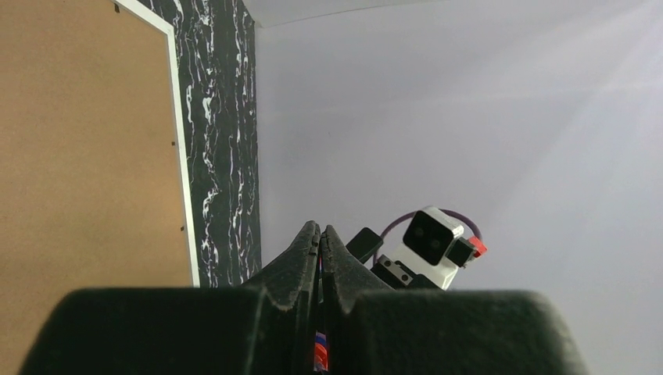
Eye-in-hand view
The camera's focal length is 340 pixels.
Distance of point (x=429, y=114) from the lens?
about 74.5 centimeters
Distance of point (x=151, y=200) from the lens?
about 34.2 centimeters
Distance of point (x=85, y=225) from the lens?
about 25.9 centimeters
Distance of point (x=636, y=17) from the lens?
about 68.5 centimeters
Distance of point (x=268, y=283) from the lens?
about 8.1 centimeters
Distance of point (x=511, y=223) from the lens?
about 70.2 centimeters
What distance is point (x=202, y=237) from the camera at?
about 46.1 centimeters
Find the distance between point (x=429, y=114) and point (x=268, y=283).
about 73.3 centimeters
